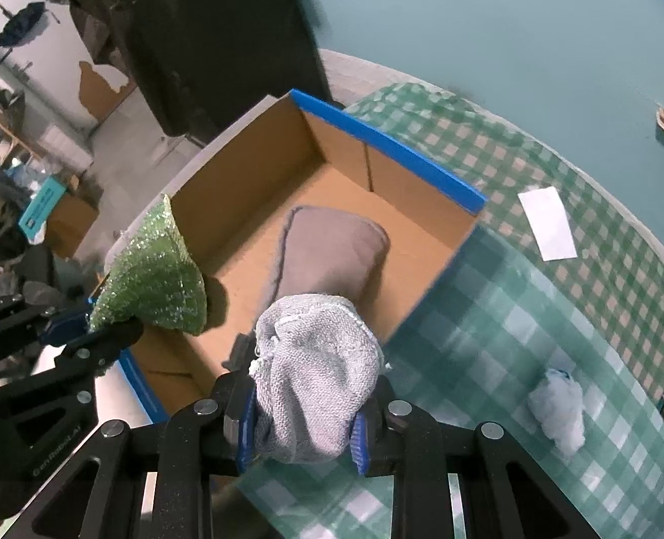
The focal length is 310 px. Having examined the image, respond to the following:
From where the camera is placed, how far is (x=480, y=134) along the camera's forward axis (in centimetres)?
73.3

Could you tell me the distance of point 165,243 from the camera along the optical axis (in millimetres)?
139

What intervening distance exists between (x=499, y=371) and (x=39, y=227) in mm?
2028

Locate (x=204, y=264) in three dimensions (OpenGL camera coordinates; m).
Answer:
(-0.156, 0.007, -0.361)

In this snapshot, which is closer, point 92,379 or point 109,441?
point 109,441

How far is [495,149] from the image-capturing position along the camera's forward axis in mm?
718

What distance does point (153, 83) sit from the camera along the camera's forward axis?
686 mm

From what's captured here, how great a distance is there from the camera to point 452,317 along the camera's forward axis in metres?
0.295

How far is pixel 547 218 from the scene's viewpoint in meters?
0.624

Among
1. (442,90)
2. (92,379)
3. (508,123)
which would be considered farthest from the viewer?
(442,90)

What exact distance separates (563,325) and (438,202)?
0.198 m

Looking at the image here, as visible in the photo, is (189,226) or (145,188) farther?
(145,188)

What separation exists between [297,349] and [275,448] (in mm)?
34

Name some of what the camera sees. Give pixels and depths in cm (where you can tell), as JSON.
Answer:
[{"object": "white paper slip", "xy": [547, 229], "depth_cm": 61.6}, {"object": "box", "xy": [407, 156], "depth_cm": 24.2}, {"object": "grey knitted cloth", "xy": [316, 368], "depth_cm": 8.9}, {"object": "white fluffy wad", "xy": [559, 416]}, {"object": "folded grey cloth", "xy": [332, 257], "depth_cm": 30.2}, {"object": "green checked cloth", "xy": [544, 307], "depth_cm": 27.7}]

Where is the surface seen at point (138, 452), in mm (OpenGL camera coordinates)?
(-50, -49, -60)

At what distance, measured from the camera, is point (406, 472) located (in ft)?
0.189

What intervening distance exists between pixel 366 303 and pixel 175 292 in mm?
206

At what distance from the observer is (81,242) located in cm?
145.1
